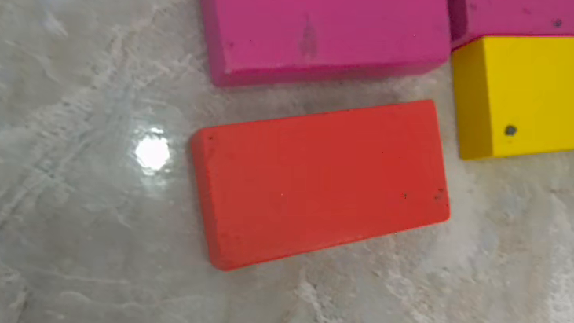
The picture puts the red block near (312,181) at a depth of 122mm.
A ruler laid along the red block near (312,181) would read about 61mm.
